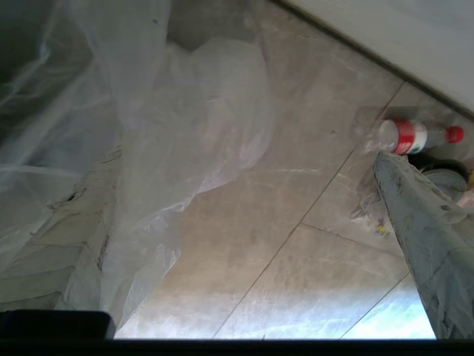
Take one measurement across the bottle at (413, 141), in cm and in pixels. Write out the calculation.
Actual span ≈ 6.3 cm
Edges: (413, 120), (413, 154)
Apparent span = 154 - 120 = 34 px
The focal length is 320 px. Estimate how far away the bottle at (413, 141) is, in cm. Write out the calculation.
Depth = focal length · actual span / apparent span = 320 · 6.3 / 34 = 59.3 cm
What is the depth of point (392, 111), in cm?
61.3
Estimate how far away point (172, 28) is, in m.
0.470
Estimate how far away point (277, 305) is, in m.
0.871
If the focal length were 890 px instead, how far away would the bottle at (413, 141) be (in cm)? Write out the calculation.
Depth = focal length · actual span / apparent span = 890 · 6.3 / 34 = 164.9 cm
